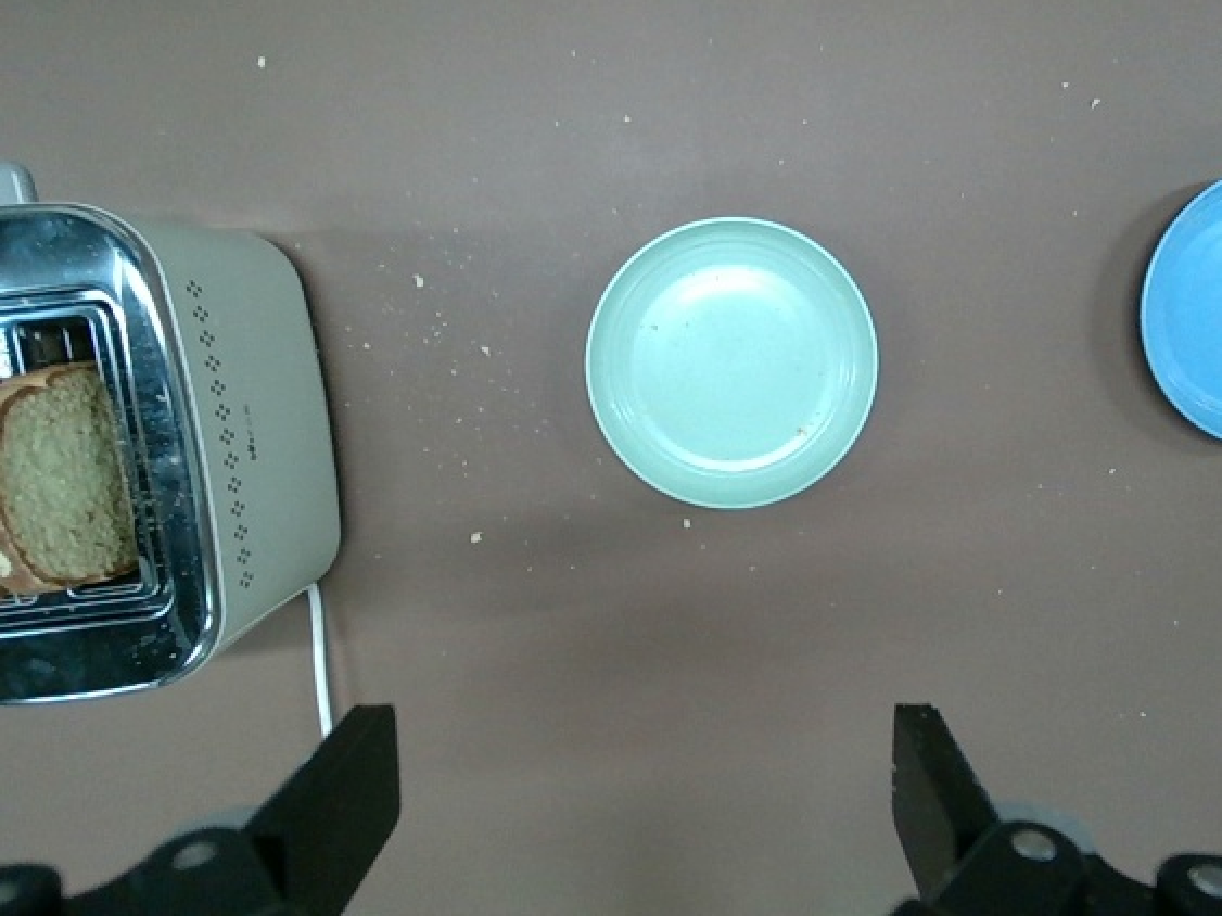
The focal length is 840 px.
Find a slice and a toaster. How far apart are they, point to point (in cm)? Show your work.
Slice: at (66, 502), depth ≈ 41.2 cm
Toaster: at (185, 313), depth ≈ 42.4 cm
Difference across the image ≈ 10.8 cm
Depth difference = 42.4 - 41.2 = 1.2 cm
Straight-line distance = √(difference across the image² + depth difference²) = √(10.8² + 1.2²) = 10.9 cm
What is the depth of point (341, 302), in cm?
58.1
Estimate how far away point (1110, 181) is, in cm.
58.5
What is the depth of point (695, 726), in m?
0.625
